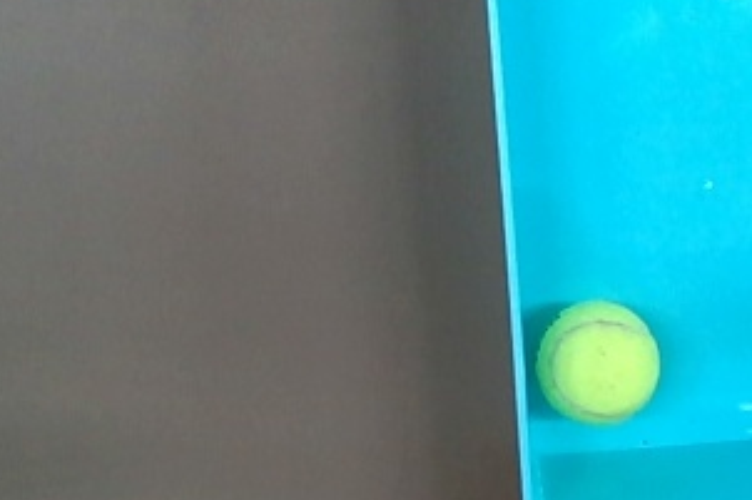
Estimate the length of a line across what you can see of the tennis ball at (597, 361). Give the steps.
True span ≈ 6.2 cm
Endpoints: (597, 302), (597, 421)
Span in the image = 421 − 302 = 119 px
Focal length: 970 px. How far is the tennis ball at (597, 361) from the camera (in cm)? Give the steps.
Distance = focal length × true span / span in the image = 970 × 6.2 / 119 = 50.5 cm
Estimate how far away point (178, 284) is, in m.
0.546
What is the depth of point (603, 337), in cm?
49.5
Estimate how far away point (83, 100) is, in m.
0.534
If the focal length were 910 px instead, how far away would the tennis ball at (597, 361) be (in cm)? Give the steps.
Distance = focal length × true span / span in the image = 910 × 6.2 / 119 = 47.4 cm
